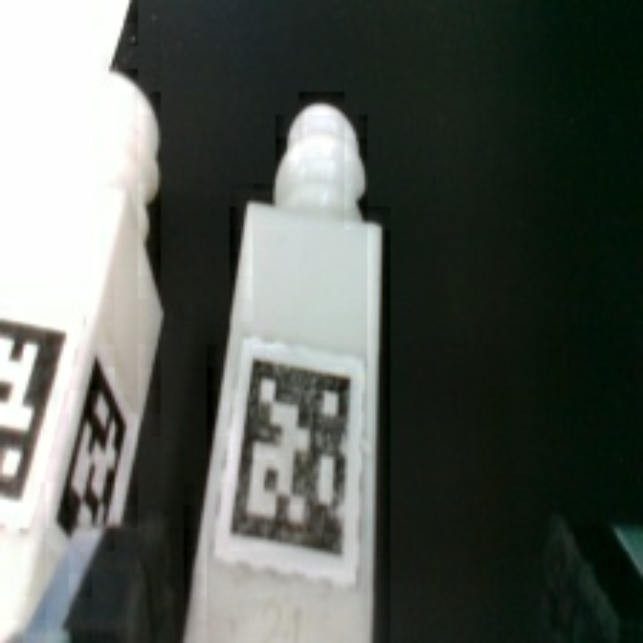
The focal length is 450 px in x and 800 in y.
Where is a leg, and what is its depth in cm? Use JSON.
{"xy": [311, 345], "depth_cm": 9.0}
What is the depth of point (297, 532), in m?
0.08
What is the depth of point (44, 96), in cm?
14.8
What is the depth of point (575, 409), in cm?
12.2
